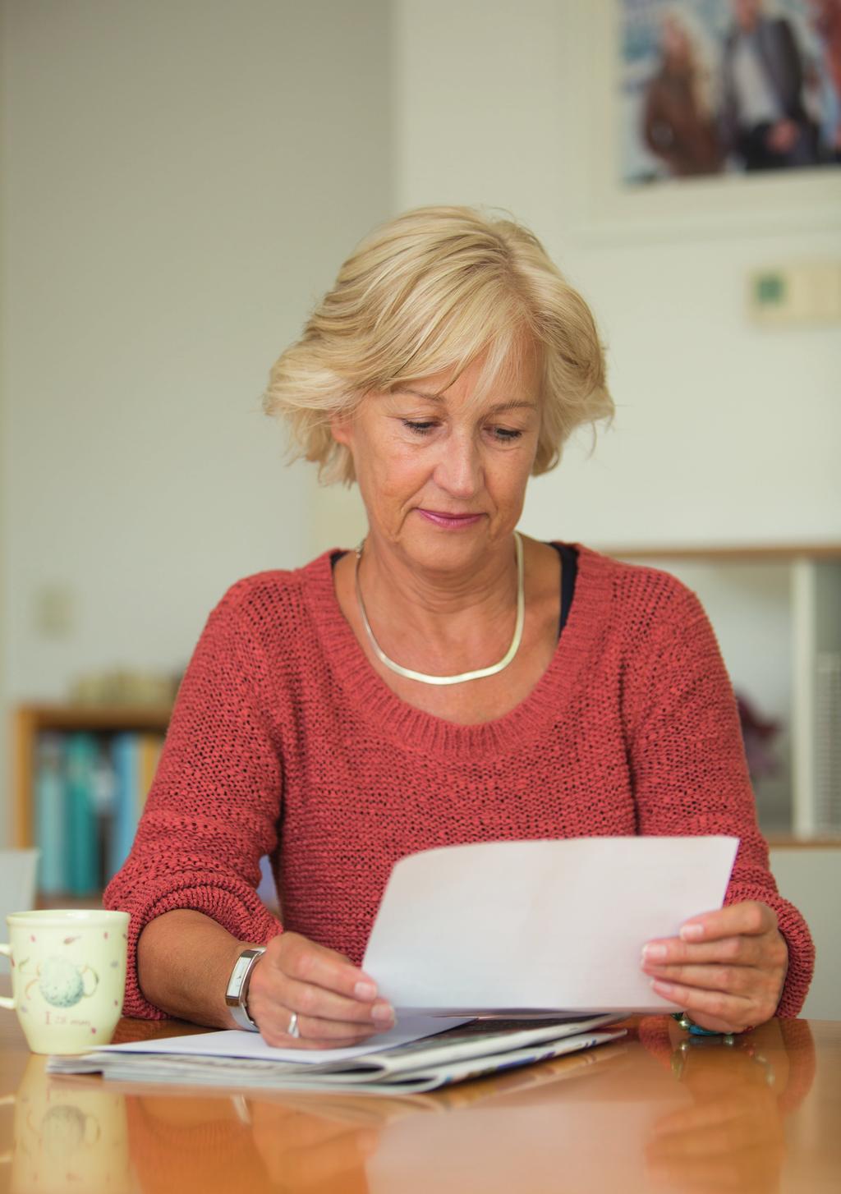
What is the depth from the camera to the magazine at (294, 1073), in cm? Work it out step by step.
Edges: (46, 1070), (613, 1041)
Actual size across the view ≈ 33.8 cm
Size in pixels = √((613 - 46)² + (1070 - 1041)²) = 568 px
Focal length ≈ 3160 px
Depth = focal length · actual size / size in pixels = 3160 · 33.8 / 568 = 188.0 cm
